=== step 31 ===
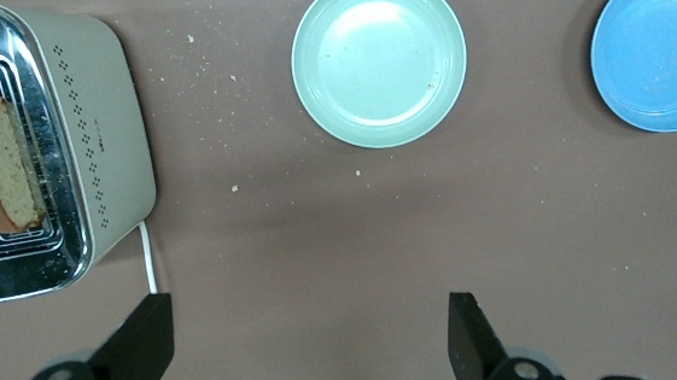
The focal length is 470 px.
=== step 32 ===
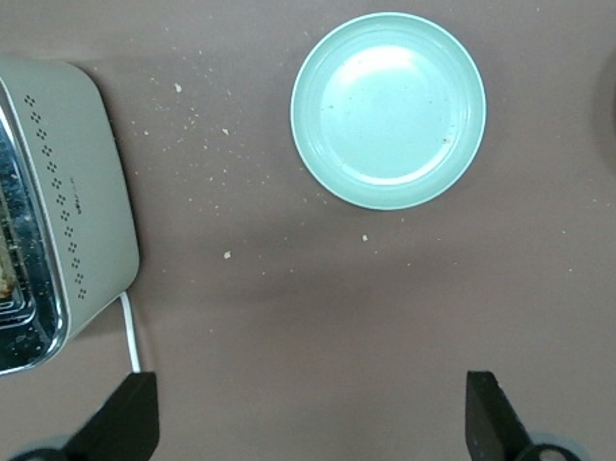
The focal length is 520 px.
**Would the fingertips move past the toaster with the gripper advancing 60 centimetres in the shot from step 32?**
Yep.

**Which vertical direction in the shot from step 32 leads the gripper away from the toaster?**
Down.

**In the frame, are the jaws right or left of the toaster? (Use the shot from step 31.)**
Right.

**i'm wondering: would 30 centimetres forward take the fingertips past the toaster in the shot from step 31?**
Yep.

